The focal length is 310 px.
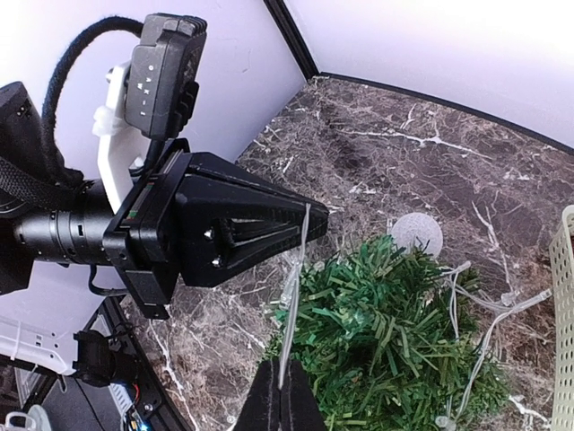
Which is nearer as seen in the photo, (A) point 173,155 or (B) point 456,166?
(A) point 173,155

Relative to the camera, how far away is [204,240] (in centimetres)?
15.5

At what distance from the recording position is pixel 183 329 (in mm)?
493

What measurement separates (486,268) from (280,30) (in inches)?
25.39

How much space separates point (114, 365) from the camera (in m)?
0.431

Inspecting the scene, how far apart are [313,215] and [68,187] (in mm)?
139

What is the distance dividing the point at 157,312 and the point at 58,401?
29.44 inches

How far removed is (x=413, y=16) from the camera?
40.5 centimetres

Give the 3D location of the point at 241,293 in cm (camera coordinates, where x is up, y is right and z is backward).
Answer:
(-12.3, -6.0, -48.0)

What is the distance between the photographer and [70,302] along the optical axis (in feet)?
1.898

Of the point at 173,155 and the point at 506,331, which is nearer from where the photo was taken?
the point at 173,155

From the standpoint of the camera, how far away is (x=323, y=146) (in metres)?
0.562

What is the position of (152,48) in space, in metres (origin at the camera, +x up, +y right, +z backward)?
(0.062, -0.047, -0.097)

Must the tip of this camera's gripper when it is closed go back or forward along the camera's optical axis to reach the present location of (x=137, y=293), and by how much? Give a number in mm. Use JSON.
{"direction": "forward", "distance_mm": 47}

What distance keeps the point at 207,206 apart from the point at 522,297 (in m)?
0.383

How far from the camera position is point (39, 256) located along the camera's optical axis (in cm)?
16.3

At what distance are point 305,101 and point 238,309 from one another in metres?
0.459

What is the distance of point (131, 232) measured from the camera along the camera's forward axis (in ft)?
0.398

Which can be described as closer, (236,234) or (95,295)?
(236,234)

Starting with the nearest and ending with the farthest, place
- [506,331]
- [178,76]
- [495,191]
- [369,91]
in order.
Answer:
1. [178,76]
2. [506,331]
3. [495,191]
4. [369,91]

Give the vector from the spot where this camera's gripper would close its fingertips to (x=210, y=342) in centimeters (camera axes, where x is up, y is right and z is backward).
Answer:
(-15.0, -11.1, -36.3)

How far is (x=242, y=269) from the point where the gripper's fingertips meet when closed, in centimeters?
8.4

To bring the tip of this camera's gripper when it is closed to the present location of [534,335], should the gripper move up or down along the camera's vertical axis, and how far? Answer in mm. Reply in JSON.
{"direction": "down", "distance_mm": 92}

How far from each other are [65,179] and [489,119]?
580mm

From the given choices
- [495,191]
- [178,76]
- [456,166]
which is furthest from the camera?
[456,166]

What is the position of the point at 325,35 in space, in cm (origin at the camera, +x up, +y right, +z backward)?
(39.9, 10.2, -59.5)

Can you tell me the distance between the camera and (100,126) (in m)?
0.112
